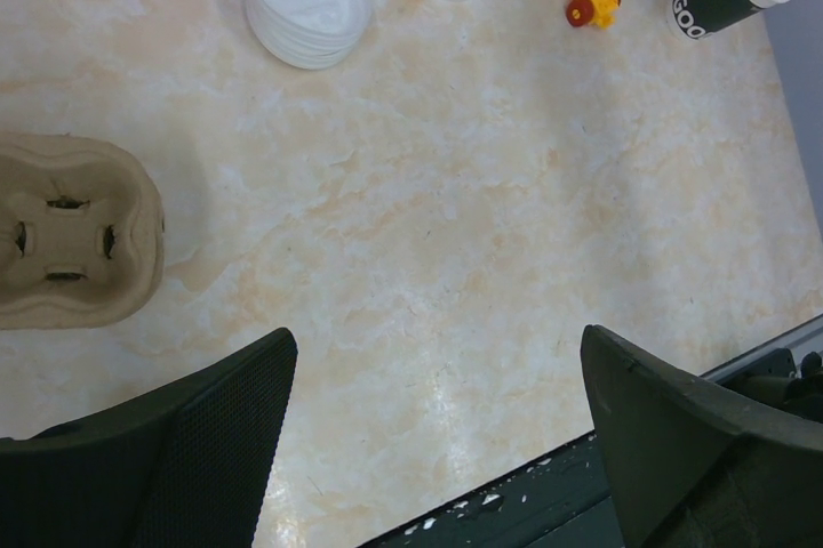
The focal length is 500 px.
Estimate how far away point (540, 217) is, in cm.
49.5
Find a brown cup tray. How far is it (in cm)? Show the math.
Pixel: (48, 228)
Edge pixels: (54, 135), (54, 328)
Apparent size = 328 - 135 = 193 px
True size ~ 10.6 cm
Distance = focal length * true size / apparent size = 500 * 10.6 / 193 = 27.5 cm
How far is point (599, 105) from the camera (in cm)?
54.3
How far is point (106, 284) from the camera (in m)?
0.297
